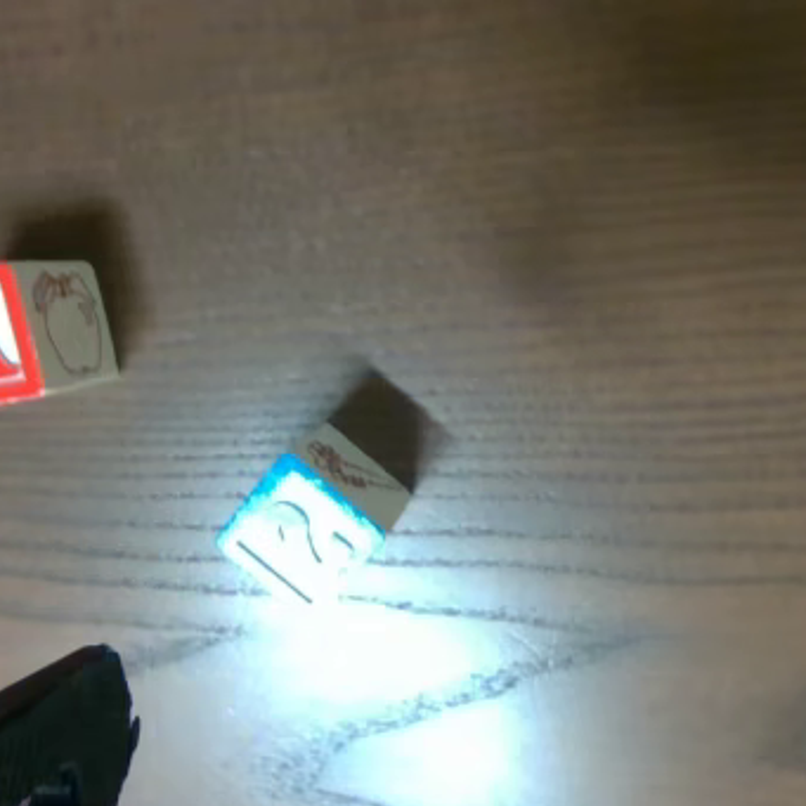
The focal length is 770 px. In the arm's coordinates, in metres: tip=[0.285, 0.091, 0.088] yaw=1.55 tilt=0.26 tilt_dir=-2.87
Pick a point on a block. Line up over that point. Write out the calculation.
Block: pixel (3, 320)
Spot straight below the gripper: (524, 491)
Error right in the image ≈ -0.112 m
Error up in the image ≈ 0.044 m
Image right, in the arm's axes = (cos(yaw), sin(yaw)) = (cos(1.55), sin(1.55)) = (0.021, 1.000)
Image up, in the arm's axes = (-sin(yaw), cos(yaw)) = (-1.000, 0.021)
Move = error right · image right + error up · image up = -0.112 · (0.021, 1.000) + 0.044 · (-1.000, 0.021) = (-0.046, -0.111) m
Goal = tip + move = (0.285, 0.091) + (-0.046, -0.111) = (0.239, -0.020) m
Distance to move = √((-0.046)² + (-0.111)²) = 0.120 m
Lined up before the move (within 0.02 m)? 0.120 ≥ 0.02, so no
